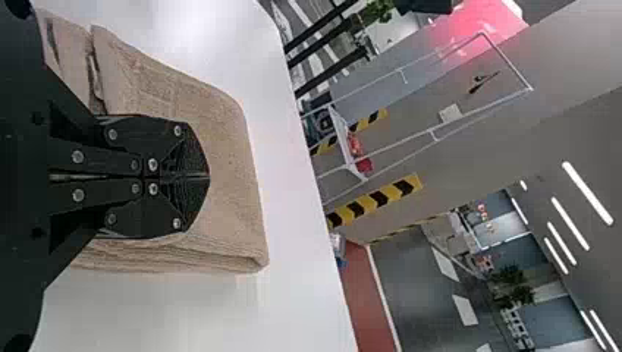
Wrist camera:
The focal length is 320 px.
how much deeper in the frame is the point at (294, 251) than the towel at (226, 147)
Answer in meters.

Approximately 0.12 metres.

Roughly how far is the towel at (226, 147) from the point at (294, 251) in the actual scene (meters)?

Approximately 0.18 metres.

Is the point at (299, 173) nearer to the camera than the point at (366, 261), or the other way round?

The point at (299, 173).

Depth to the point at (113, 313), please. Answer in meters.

Approximately 0.20 metres.

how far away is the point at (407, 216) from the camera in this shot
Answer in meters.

Approximately 2.60 metres.

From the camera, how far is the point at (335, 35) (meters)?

Approximately 2.38 metres.

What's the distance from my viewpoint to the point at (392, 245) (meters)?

Approximately 4.04 metres.

